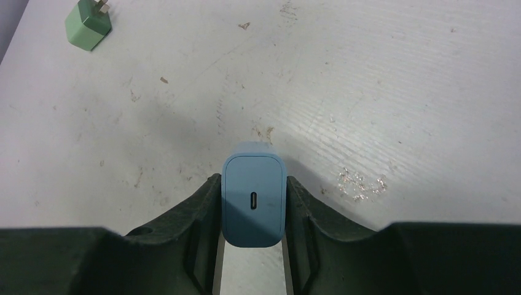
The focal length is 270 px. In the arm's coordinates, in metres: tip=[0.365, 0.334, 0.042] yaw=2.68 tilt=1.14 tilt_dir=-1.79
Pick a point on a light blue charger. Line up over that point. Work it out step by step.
Light blue charger: at (254, 168)
Where the gripper would land: (278, 184)
Error right in the image ≈ 0.020 m, ignoring height (the point only appears left of the landing spot because of the viewpoint)
Error up in the image ≈ 0.001 m
Image right, in the arm's axes = (cos(yaw), sin(yaw)) = (cos(2.68), sin(2.68)) = (-0.895, 0.445)
Image up, in the arm's axes = (-sin(yaw), cos(yaw)) = (-0.445, -0.895)
Move = error right × image right + error up × image up = 0.020 × (-0.895, 0.445) + 0.001 × (-0.445, -0.895) = (-0.018, 0.008) m
Target = tip + move = (0.365, 0.334) + (-0.018, 0.008) = (0.347, 0.342) m
Length of the move = √((-0.018)² + 0.008²) = 0.01970 m
Lined up before the move (within 0.02 m)? 0.01970 < 0.02, so yes
